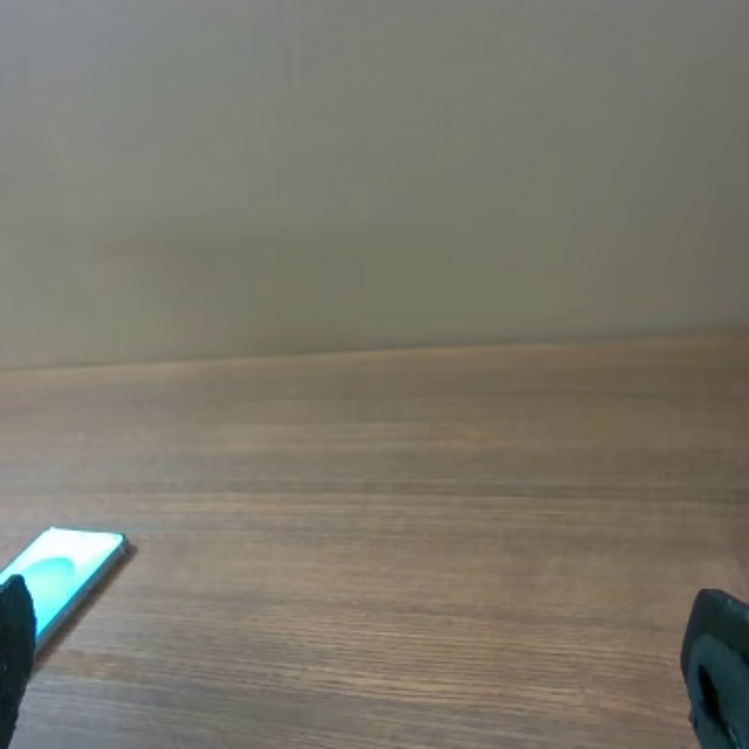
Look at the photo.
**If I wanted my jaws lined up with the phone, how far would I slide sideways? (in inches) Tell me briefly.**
Probably 7.2 inches to the left.

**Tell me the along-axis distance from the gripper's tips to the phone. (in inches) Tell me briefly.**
Estimated 10.1 inches.

